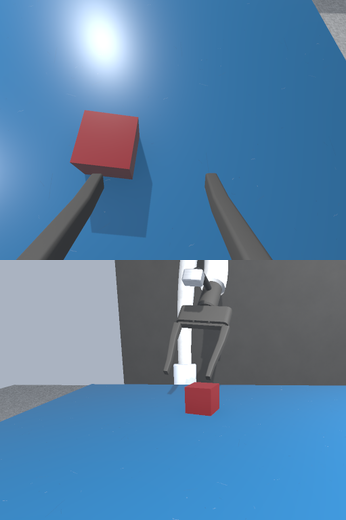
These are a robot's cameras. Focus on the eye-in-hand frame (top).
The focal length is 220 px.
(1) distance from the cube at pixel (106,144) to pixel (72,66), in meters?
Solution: around 0.139m
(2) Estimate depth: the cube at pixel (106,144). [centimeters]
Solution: around 18.5cm
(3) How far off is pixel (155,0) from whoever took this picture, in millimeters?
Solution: around 327mm
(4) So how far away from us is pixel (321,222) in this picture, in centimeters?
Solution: around 22.9cm
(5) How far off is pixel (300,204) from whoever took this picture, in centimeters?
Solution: around 23.4cm
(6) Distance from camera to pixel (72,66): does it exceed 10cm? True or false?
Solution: true
